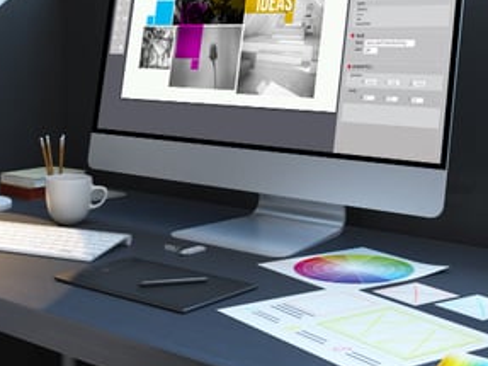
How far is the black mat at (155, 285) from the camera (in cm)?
120.0
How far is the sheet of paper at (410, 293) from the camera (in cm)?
118.1
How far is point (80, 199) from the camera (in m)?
1.575
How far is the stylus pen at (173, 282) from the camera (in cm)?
121.0
